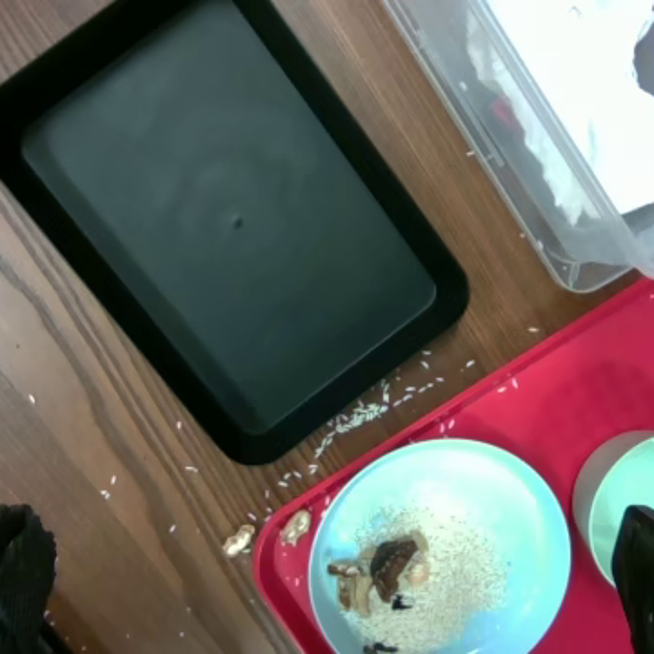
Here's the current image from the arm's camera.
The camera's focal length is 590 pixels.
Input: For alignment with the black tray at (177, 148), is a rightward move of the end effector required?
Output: nope
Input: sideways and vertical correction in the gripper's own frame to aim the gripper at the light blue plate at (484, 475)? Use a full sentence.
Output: The in-plane displacement from the gripper axis to the light blue plate at (484, 475) amounts to 10.7 centimetres right and 20.8 centimetres down.
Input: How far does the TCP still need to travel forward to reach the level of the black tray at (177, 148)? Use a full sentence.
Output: Ignoring sideways offset, the black tray at (177, 148) is ahead of the fingertips along the gripper's axis by 33.0 centimetres.
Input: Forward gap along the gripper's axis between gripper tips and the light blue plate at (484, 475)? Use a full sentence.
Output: Along where the gripper points, the separation between its tips and the light blue plate at (484, 475) is 26.2 centimetres.
